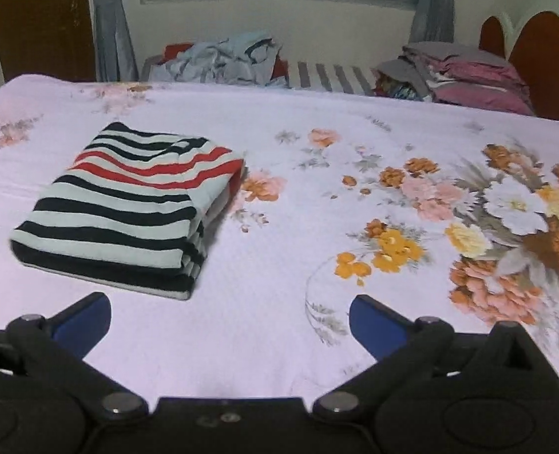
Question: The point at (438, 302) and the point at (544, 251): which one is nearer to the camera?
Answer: point at (438, 302)

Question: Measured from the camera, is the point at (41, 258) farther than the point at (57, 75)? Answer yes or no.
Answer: no

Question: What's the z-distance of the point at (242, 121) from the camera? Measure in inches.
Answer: 25.3

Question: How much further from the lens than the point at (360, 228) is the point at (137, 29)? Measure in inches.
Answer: 56.6

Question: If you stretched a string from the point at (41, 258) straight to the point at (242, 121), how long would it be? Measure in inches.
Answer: 16.5

